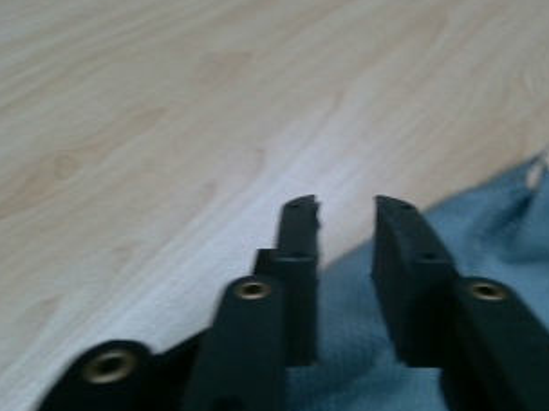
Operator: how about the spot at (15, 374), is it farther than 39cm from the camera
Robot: no
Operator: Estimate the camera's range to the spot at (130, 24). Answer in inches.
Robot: approximately 10.3in
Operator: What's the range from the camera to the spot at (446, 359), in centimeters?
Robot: approximately 7.1cm
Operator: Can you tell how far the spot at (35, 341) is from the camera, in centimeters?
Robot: approximately 16.3cm
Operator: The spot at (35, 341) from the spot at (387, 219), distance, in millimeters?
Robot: approximately 150mm
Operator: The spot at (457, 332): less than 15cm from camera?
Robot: yes
